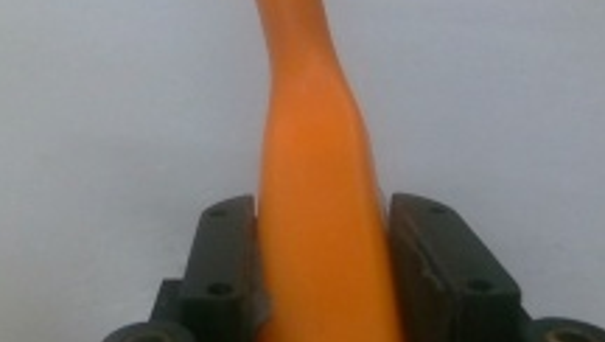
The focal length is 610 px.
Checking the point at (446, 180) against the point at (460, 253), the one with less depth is the point at (460, 253).
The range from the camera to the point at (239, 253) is 8.8 cm.
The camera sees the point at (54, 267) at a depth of 17.2 cm.
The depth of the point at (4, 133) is 21.5 cm.
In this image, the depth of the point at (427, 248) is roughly 8.9 cm.
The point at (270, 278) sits 9.3 cm from the camera.
